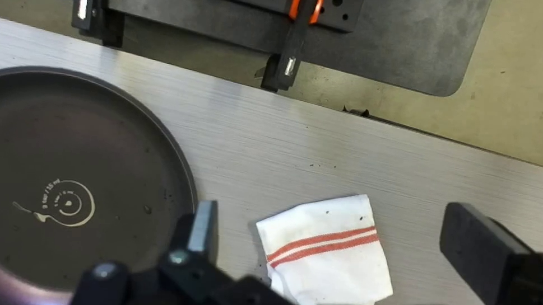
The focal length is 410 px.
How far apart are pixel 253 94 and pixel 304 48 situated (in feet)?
0.27

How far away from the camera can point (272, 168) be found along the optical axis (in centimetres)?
50.6

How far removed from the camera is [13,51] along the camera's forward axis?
0.44 metres

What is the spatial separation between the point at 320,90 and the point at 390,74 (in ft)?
3.06

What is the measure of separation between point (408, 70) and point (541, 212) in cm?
29.1

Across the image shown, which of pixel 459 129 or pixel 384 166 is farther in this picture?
pixel 459 129

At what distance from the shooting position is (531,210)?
0.56 meters

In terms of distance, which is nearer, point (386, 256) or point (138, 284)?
point (138, 284)

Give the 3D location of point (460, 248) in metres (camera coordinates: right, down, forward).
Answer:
(0.068, 0.035, 0.150)

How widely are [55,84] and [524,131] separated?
1564 millimetres

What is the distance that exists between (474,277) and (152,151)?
1.283ft

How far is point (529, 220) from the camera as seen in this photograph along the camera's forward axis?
1.852ft

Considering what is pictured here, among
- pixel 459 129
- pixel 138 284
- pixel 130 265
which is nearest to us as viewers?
pixel 138 284

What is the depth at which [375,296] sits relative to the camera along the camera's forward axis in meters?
0.51

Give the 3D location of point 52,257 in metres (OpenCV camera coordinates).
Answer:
(-0.265, 0.128, 0.481)

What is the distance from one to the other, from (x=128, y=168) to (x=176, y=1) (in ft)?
0.64

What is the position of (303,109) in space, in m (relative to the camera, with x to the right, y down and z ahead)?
(0.038, -0.051, 0.498)

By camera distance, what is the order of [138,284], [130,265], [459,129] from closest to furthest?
[138,284], [130,265], [459,129]

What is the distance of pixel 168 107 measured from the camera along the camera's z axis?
477mm

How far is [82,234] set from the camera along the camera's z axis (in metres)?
0.48

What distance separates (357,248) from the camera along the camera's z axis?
1.700 ft

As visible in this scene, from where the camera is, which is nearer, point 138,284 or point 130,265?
point 138,284

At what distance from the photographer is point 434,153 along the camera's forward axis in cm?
52.9
